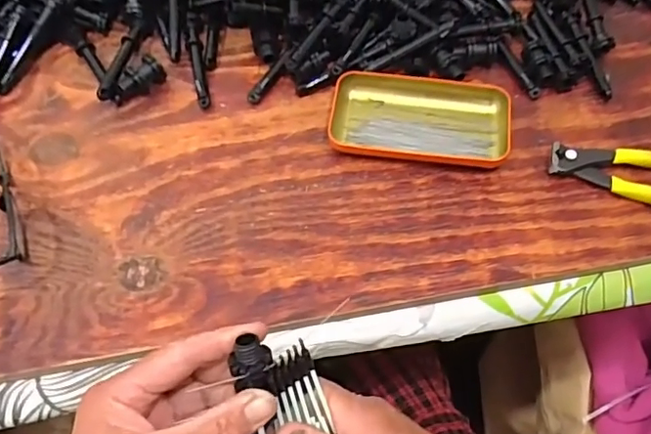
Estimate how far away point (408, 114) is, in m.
0.44
